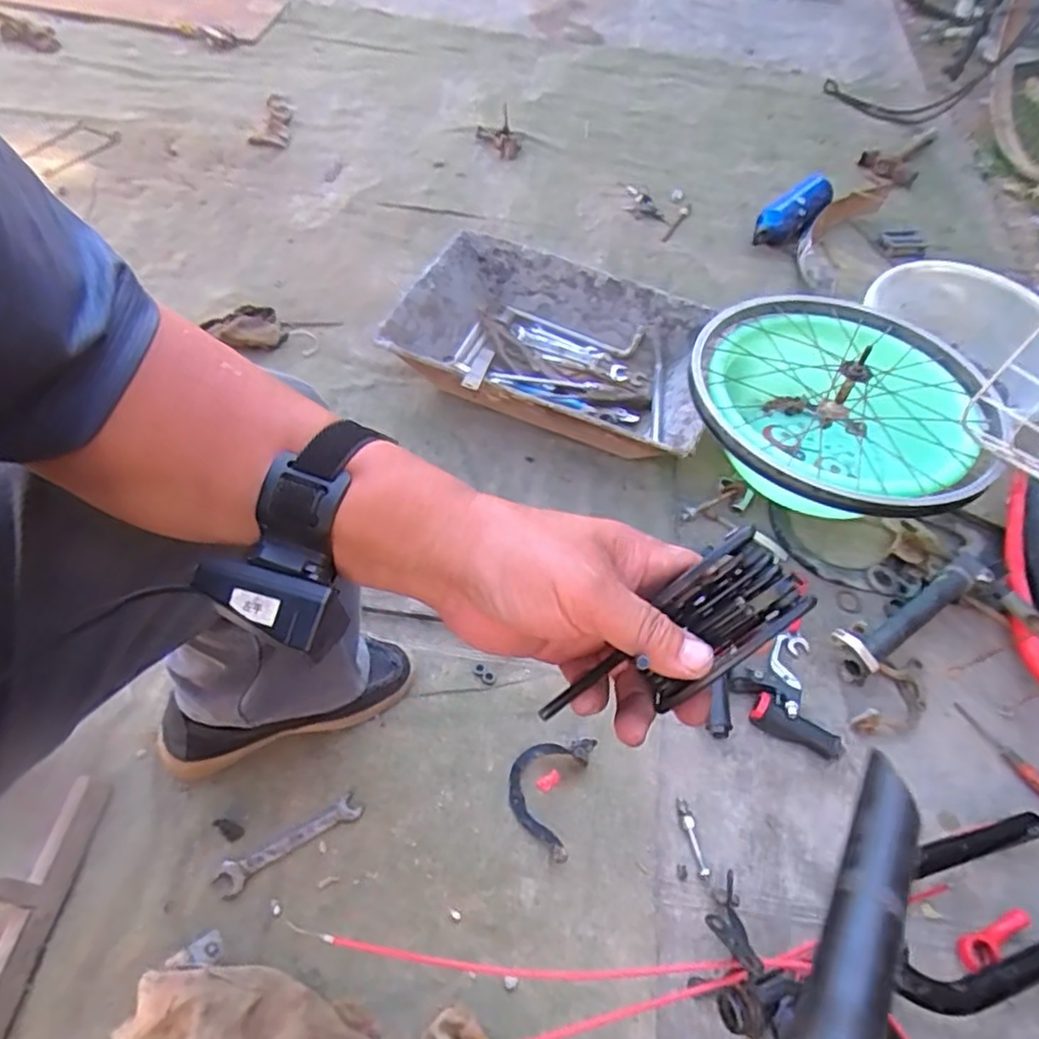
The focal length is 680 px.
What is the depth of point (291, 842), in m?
0.691
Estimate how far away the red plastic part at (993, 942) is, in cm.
68.2
